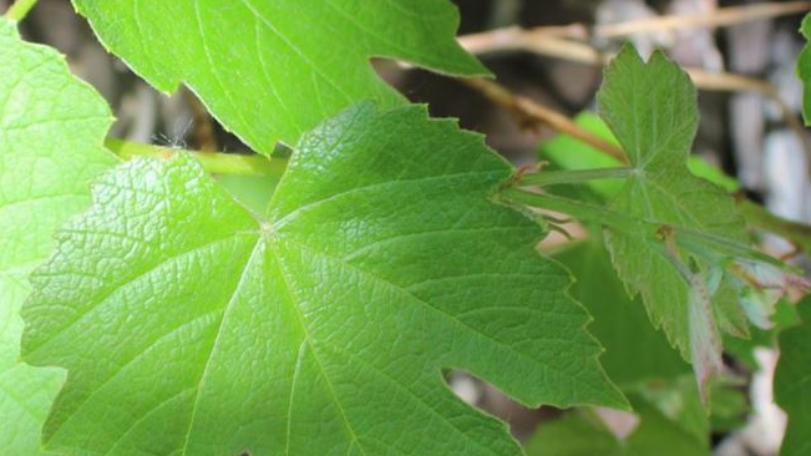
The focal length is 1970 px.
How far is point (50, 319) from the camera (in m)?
0.383
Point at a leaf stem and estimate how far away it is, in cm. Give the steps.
Position in the image: (203, 158)
Edges: (109, 146), (285, 167)
Span in the image = √((285 - 109)² + (167 - 146)²) = 177 px
Physical span ≈ 3.9 cm
Distance = focal length × physical span / span in the image = 1970 × 3.9 / 177 = 43.4 cm
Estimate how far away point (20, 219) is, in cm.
40.7
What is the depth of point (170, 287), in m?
0.389
